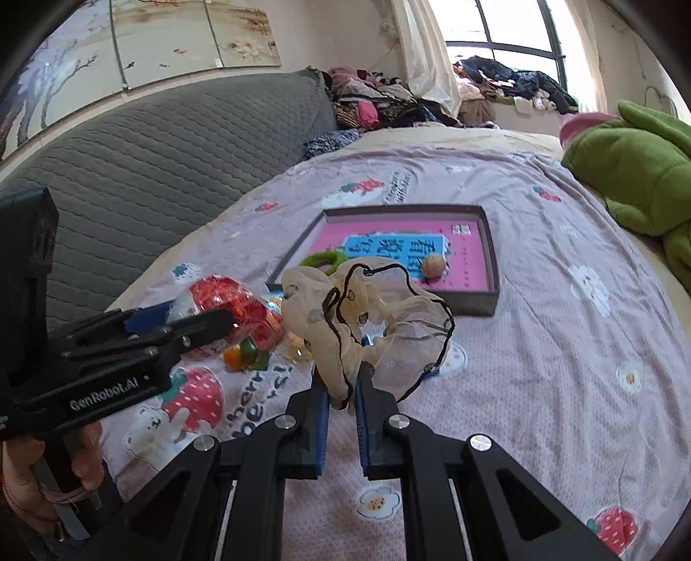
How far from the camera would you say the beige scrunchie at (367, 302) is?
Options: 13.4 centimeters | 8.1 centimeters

13.4 centimeters

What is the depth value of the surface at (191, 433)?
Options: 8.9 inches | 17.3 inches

8.9 inches

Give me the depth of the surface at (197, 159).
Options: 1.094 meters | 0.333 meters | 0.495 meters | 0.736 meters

0.736 meters

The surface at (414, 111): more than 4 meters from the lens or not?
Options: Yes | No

No

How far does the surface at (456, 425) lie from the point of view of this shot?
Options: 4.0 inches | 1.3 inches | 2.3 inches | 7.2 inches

7.2 inches

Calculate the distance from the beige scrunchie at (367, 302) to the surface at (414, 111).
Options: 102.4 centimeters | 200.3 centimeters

200.3 centimeters

